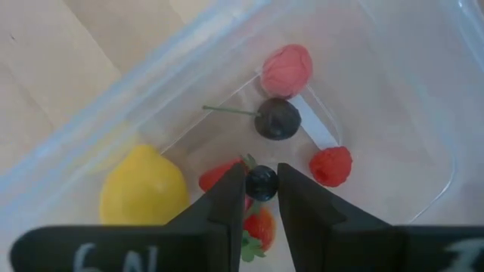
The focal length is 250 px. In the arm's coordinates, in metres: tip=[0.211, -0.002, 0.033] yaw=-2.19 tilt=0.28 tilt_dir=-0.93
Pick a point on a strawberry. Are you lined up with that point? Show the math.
Strawberry: at (257, 226)
Where the gripper would land: (267, 179)
Offset right in the picture ≈ 0.001 m
Offset up in the picture ≈ -0.034 m
Picture right, in the arm's axes = (cos(yaw), sin(yaw)) = (cos(-2.19), sin(-2.19)) = (-0.580, -0.814)
Picture up, in the arm's axes = (-sin(yaw), cos(yaw)) = (0.814, -0.580)
Move = offset right × picture right + offset up × picture up = 0.001 × (-0.580, -0.814) + (-0.034) × (0.814, -0.580) = (-0.028, 0.019) m
Target = tip + move = (0.211, -0.002) + (-0.028, 0.019) = (0.183, 0.017) m
Length of the move = √((-0.028)² + 0.019²) = 0.034 m
Lined up (within 0.02 m)? 0.034 ≥ 0.02, so no
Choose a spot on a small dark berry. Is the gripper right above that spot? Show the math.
Small dark berry: at (262, 181)
Where the gripper would land: (267, 179)
Offset right in the picture ≈ -0.002 m
Offset up in the picture ≈ 0.000 m
Picture right, in the arm's axes = (cos(yaw), sin(yaw)) = (cos(-2.19), sin(-2.19)) = (-0.580, -0.814)
Picture up, in the arm's axes = (-sin(yaw), cos(yaw)) = (0.814, -0.580)
Move = offset right × picture right + offset up × picture up = -0.002 × (-0.580, -0.814) + 0.000 × (0.814, -0.580) = (0.001, 0.002) m
Target = tip + move = (0.211, -0.002) + (0.001, 0.002) = (0.212, 0.000) m
Length of the move = √(0.001² + 0.002²) = 0.002 m
Lined up (within 0.02 m)? 0.002 < 0.02, so yes
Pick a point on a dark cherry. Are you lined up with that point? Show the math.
Dark cherry: at (277, 119)
Where the gripper would land: (267, 179)
Offset right in the picture ≈ 0.011 m
Offset up in the picture ≈ 0.026 m
Picture right, in the arm's axes = (cos(yaw), sin(yaw)) = (cos(-2.19), sin(-2.19)) = (-0.580, -0.814)
Picture up, in the arm's axes = (-sin(yaw), cos(yaw)) = (0.814, -0.580)
Move = offset right × picture right + offset up × picture up = 0.011 × (-0.580, -0.814) + 0.026 × (0.814, -0.580) = (0.015, -0.024) m
Target = tip + move = (0.211, -0.002) + (0.015, -0.024) = (0.226, -0.026) m
Length of the move = √(0.015² + (-0.024)²) = 0.028 m
Lined up (within 0.02 m)? 0.028 ≥ 0.02, so no
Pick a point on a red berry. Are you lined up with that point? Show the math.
Red berry: at (331, 166)
Where the gripper would land: (267, 179)
Offset right in the picture ≈ 0.046 m
Offset up in the picture ≈ -0.002 m
Picture right, in the arm's axes = (cos(yaw), sin(yaw)) = (cos(-2.19), sin(-2.19)) = (-0.580, -0.814)
Picture up, in the arm's axes = (-sin(yaw), cos(yaw)) = (0.814, -0.580)
Move = offset right × picture right + offset up × picture up = 0.046 × (-0.580, -0.814) + (-0.002) × (0.814, -0.580) = (-0.028, -0.036) m
Target = tip + move = (0.211, -0.002) + (-0.028, -0.036) = (0.183, -0.038) m
Length of the move = √((-0.028)² + (-0.036)²) = 0.046 m
Lined up (within 0.02 m)? 0.046 ≥ 0.02, so no
